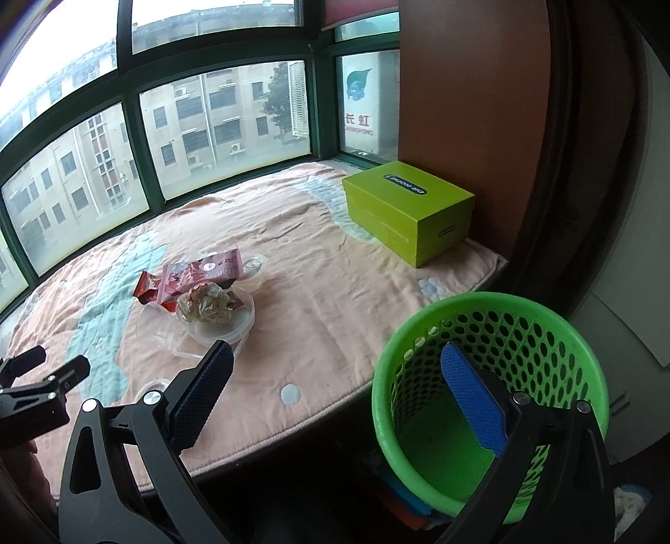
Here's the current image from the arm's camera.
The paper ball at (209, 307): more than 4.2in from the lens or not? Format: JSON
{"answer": true}
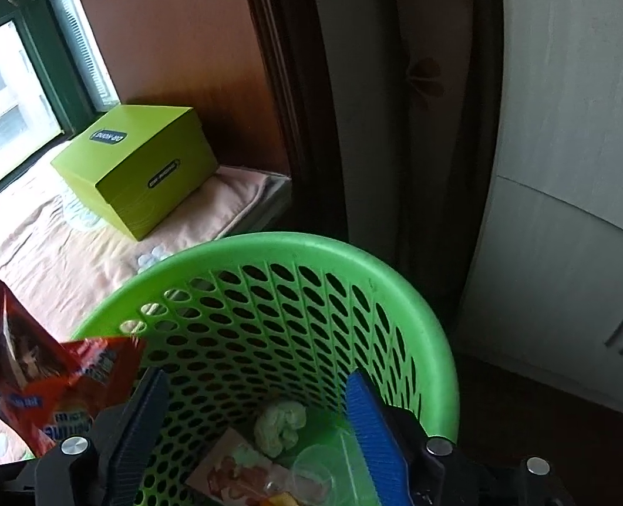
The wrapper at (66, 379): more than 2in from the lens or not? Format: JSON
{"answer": true}
